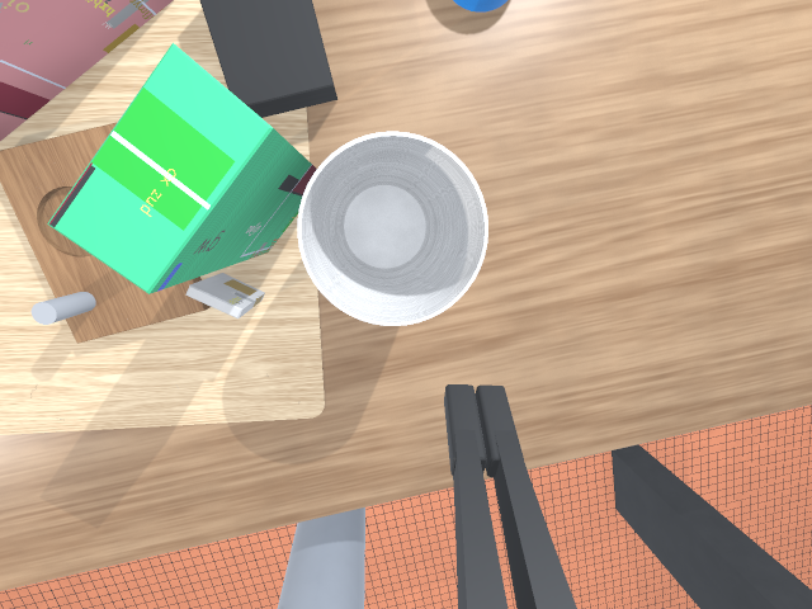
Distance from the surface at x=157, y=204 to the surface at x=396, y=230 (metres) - 0.18 metres
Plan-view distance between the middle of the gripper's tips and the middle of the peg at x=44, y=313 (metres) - 0.23 metres
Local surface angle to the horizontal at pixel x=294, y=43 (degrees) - 0 deg
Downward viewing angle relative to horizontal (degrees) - 76 deg
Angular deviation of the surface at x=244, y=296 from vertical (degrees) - 0 deg
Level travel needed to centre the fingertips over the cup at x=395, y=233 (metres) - 0.06 metres
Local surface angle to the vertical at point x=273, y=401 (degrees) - 90 deg
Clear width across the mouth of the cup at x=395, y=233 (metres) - 0.09 metres
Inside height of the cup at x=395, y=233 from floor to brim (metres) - 0.11 metres
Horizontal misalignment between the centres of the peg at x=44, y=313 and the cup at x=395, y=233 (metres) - 0.22 metres
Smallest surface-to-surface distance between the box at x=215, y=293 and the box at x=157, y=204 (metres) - 0.03 metres
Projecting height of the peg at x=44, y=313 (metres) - 0.04 metres
